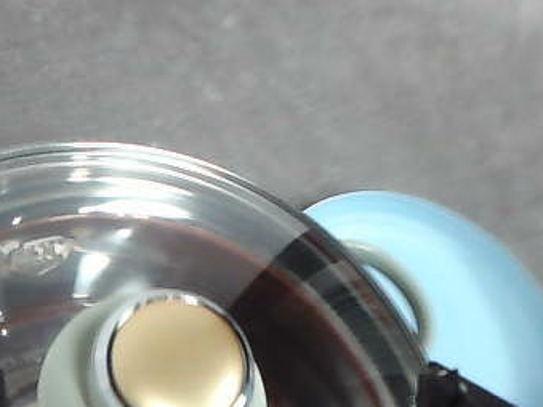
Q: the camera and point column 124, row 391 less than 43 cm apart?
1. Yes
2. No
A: 1
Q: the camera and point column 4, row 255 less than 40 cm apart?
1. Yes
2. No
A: 1
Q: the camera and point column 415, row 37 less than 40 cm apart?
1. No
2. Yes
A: 1
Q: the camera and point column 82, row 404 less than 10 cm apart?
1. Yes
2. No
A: 2
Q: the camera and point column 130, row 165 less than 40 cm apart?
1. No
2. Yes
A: 2
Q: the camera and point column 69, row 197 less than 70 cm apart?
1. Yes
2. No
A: 1
